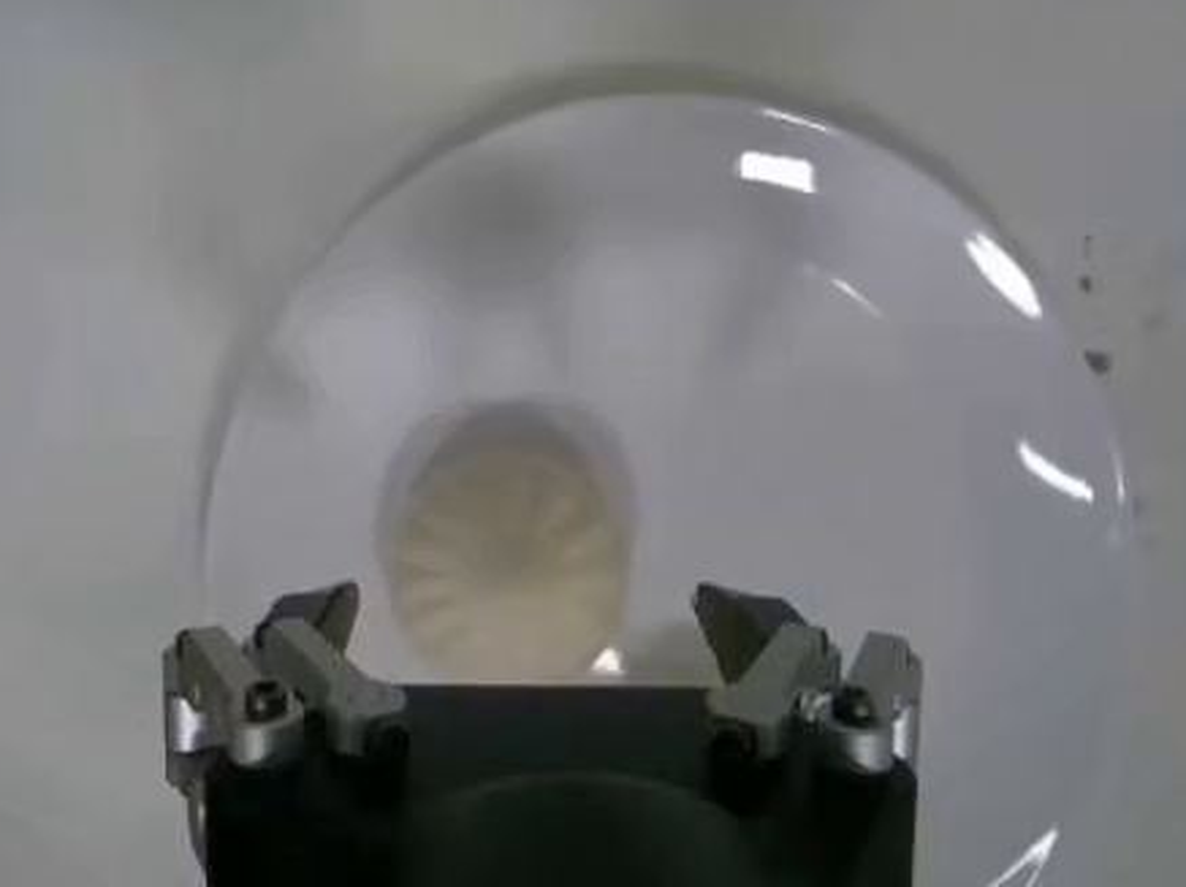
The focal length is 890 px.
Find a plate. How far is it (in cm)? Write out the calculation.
Position in the image: (674, 272)
Edge pixels: (298, 288), (1135, 598)
Size in pixels = sqrt((1135 - 298)^2 + (598 - 288)^2) = 893 px
True size ≈ 32.0 cm
Depth = focal length * true size / size in pixels = 890 * 32.0 / 893 = 31.9 cm
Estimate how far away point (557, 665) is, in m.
0.309
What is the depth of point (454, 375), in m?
0.307
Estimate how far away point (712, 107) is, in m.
0.306
